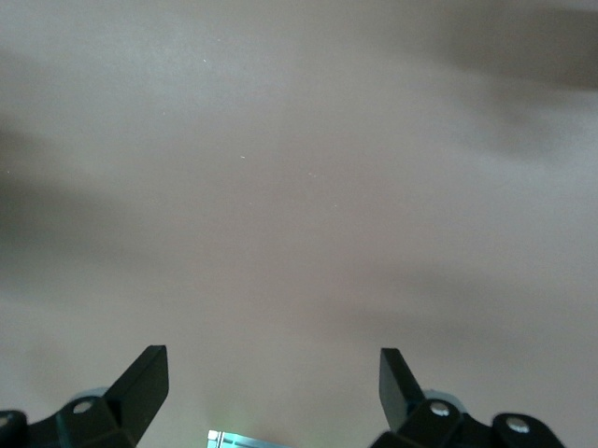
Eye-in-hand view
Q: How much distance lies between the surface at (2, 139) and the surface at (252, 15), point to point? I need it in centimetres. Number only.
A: 42.6
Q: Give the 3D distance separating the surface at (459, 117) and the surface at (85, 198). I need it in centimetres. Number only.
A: 57.3
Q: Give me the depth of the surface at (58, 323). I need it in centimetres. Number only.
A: 60.6
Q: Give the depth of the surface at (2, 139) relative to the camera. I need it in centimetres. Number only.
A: 55.0
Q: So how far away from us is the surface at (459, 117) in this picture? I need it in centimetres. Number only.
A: 50.8
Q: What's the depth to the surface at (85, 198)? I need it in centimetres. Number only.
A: 56.1
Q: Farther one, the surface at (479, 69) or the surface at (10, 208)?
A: surface at (10, 208)
